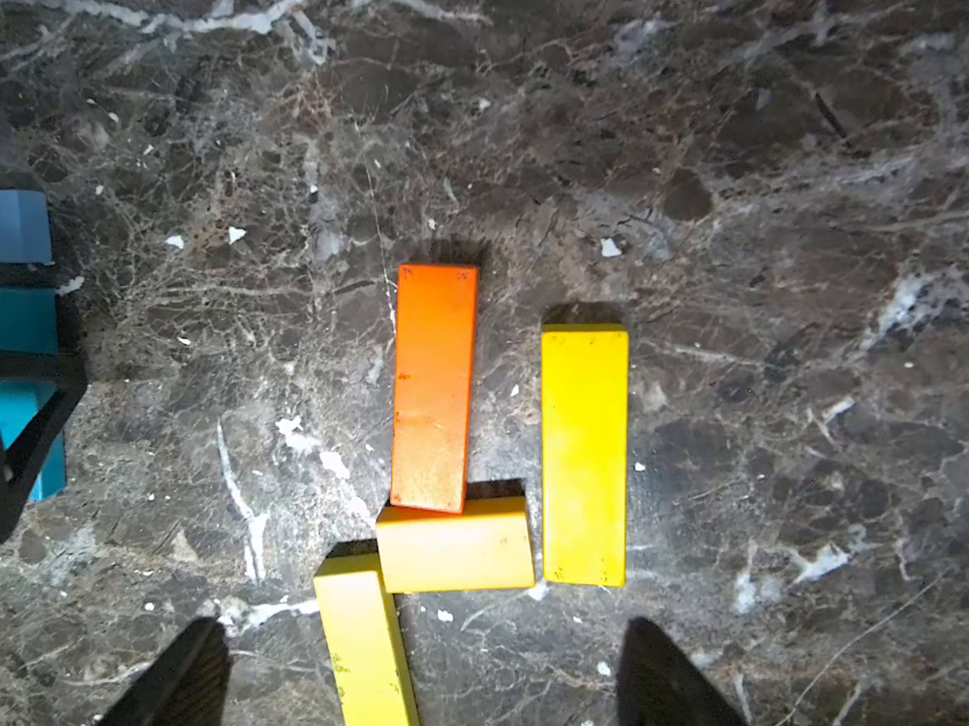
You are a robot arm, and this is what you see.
1. The yellow block at column 372, row 672: how far in front of the fingers, along the direction the hand points? Use m.
0.082
2. Operator check: the yellow block at column 372, row 672 left or right of TCP?
left
3. Seen from my wrist camera, is the yellow block at column 372, row 672 above or below my line, and how far? Use m. Count down as positive.
0.136
